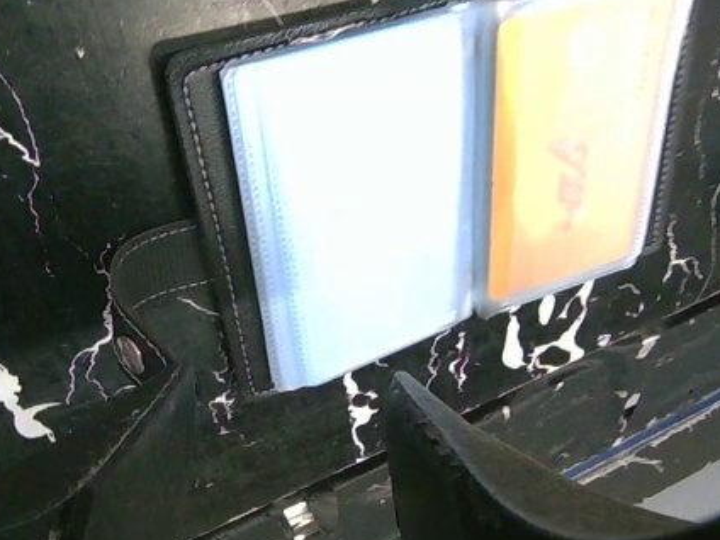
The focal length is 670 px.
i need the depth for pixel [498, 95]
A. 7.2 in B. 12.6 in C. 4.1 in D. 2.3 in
A.
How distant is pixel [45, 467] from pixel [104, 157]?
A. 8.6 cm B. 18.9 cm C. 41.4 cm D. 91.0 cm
A.
